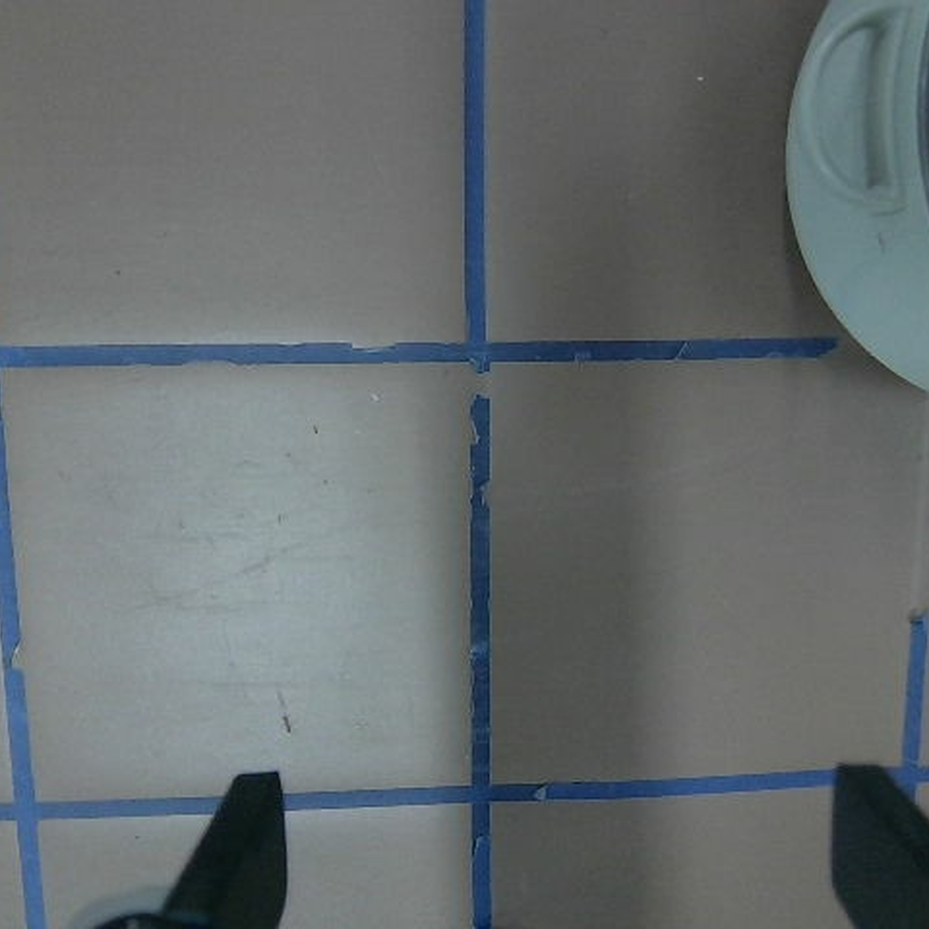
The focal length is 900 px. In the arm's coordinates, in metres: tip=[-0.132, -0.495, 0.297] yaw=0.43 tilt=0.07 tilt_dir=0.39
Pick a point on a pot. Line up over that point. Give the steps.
Pot: pixel (871, 194)
Where the gripper would land: (468, 513)
Gap right in the image ≈ 0.145 m
Gap up in the image ≈ 0.134 m
Image right, in the arm's axes = (cos(yaw), sin(yaw)) = (cos(0.43), sin(0.43)) = (0.909, 0.417)
Image up, in the arm's axes = (-sin(yaw), cos(yaw)) = (-0.417, 0.909)
Move = gap right * image right + gap up * image up = 0.145 * (0.909, 0.417) + 0.134 * (-0.417, 0.909) = (0.076, 0.182) m
Goal = tip + move = (-0.132, -0.495) + (0.076, 0.182) = (-0.056, -0.313) m
Length of the move = sqrt(0.076^2 + 0.182^2) = 0.197 m
Already lined up (within 0.02 m)? 0.197 >= 0.02, so no
